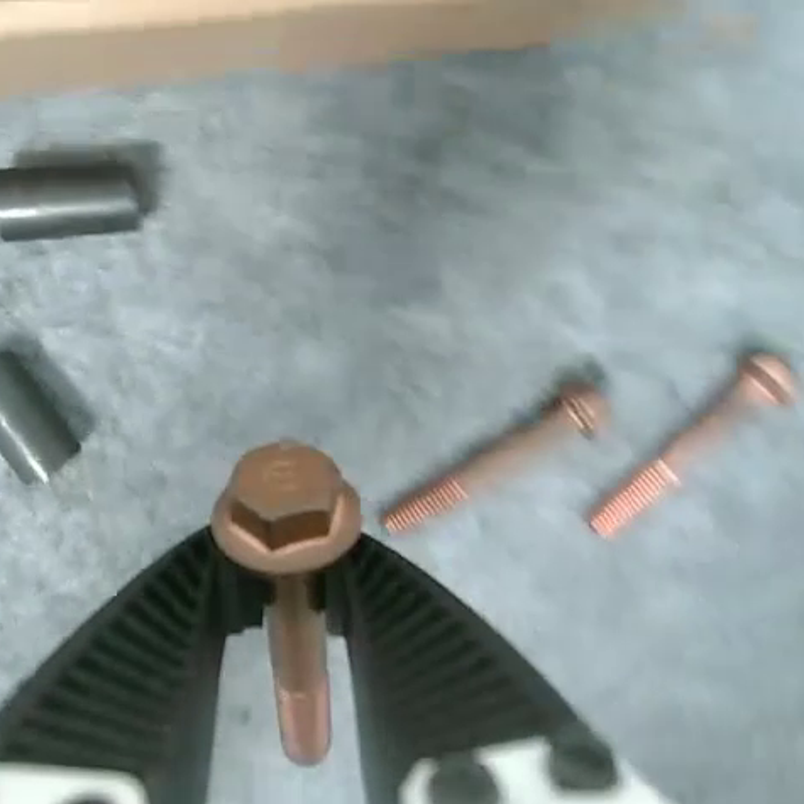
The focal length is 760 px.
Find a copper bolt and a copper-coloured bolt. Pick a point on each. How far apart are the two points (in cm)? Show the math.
Copper bolt: pixel (764, 379), depth ≈ 22.7 cm
Copper-coloured bolt: pixel (286, 515), depth ≈ 10.2 cm
Difference across the image ≈ 13.6 cm
Depth difference = 22.7 - 10.2 = 12.5 cm
Distance = sqrt(difference across the image^2 + depth difference^2) = sqrt(13.6^2 + 12.5^2) = 18.5 cm
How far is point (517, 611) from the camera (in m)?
0.25
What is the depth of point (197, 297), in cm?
21.1
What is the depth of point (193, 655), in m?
0.09
